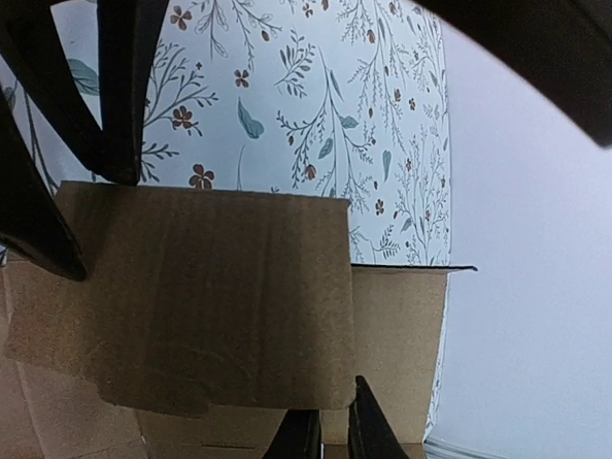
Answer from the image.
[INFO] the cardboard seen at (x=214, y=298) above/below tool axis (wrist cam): Up 3.3 cm
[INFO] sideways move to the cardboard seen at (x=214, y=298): Left 2.9 cm
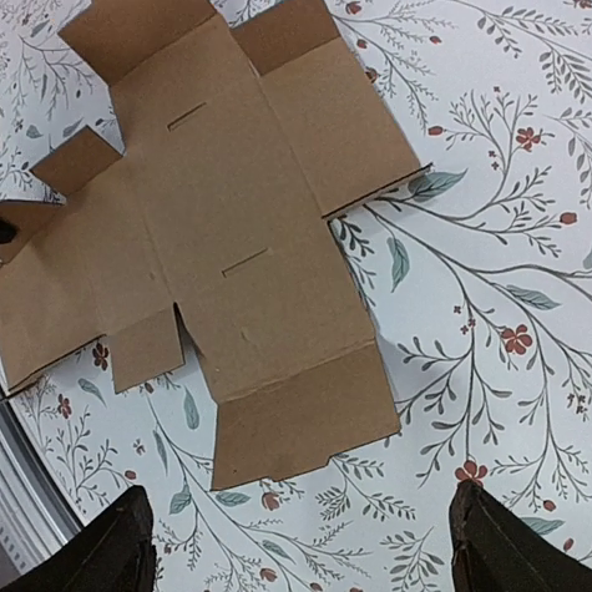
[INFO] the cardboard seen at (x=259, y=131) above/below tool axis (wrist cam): Up 7.2 cm
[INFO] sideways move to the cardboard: Left 2.1 cm
